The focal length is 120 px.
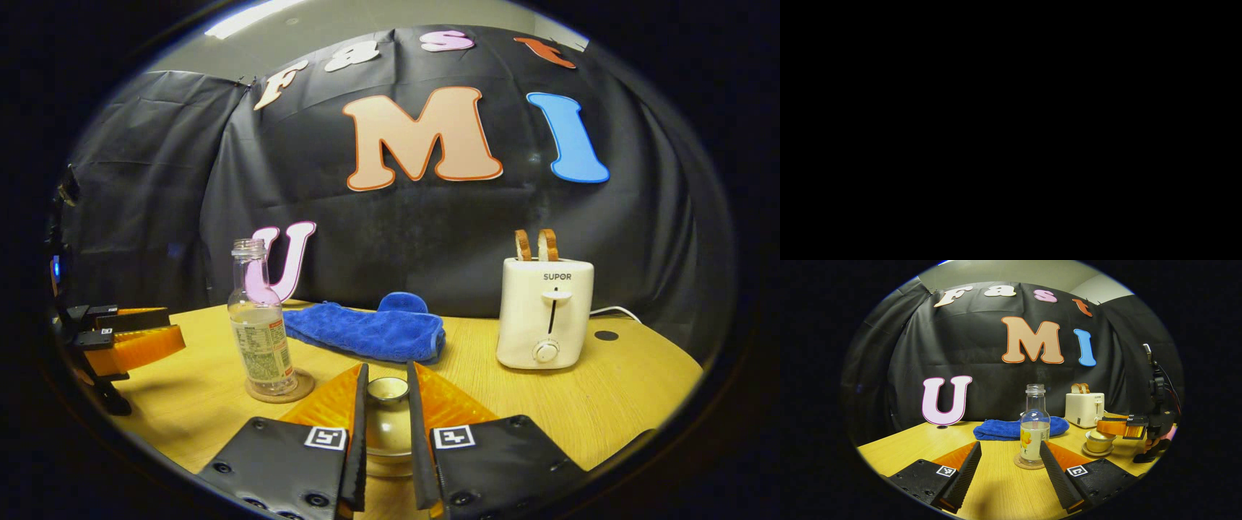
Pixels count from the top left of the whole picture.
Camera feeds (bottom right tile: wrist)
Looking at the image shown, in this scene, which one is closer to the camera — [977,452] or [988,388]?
[977,452]

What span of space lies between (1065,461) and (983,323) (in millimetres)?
750

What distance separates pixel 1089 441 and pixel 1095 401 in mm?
256

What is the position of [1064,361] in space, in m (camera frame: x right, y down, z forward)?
(0.303, -0.185, 0.602)

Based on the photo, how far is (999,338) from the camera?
58.1 centimetres

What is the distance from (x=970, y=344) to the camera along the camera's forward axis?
56.8 centimetres

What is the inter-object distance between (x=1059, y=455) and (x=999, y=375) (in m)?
0.53

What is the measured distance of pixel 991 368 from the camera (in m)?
0.59

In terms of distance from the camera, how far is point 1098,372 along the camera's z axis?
603mm

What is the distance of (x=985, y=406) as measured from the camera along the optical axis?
588mm

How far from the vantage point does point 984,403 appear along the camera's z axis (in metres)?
0.59

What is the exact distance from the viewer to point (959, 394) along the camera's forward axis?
0.55m

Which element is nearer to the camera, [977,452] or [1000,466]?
[977,452]

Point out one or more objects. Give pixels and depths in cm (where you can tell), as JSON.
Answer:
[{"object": "small cream teacup", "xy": [1098, 443], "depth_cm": 17.5}, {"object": "clear glass water bottle", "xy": [1034, 423]}, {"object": "folded blue cloth", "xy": [1000, 429], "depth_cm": 38.7}]

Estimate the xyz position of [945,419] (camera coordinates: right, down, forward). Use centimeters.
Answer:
(-31.6, 16.1, 48.6)

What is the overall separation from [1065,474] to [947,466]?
0.322ft

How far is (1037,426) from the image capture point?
193mm

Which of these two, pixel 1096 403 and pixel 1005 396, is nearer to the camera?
pixel 1096 403
